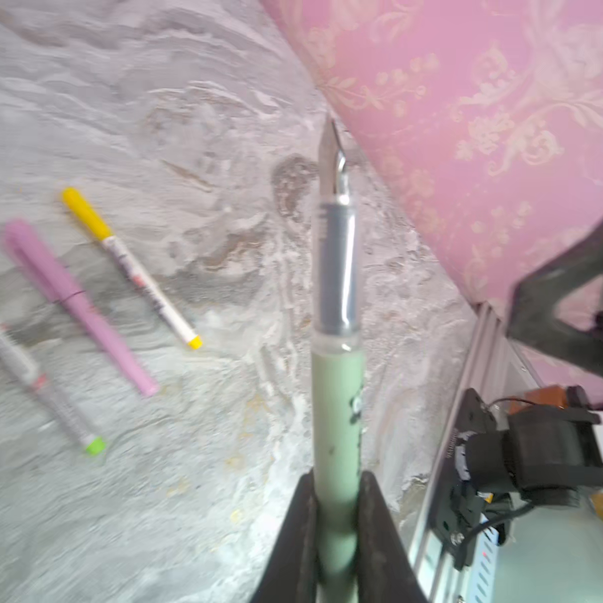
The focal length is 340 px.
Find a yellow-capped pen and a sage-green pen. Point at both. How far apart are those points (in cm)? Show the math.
Yellow-capped pen: pixel (133, 271), depth: about 25.6 cm
Sage-green pen: pixel (338, 346), depth: about 7.2 cm
Difference in the image plane: about 15.7 cm
Depth difference = 25.6 - 7.2 = 18.4 cm
Distance = sqrt(difference in the image plane^2 + depth difference^2) = sqrt(15.7^2 + 18.4^2) = 24.2 cm
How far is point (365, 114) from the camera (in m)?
0.604
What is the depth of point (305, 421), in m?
0.314
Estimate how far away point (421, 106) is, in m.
0.556
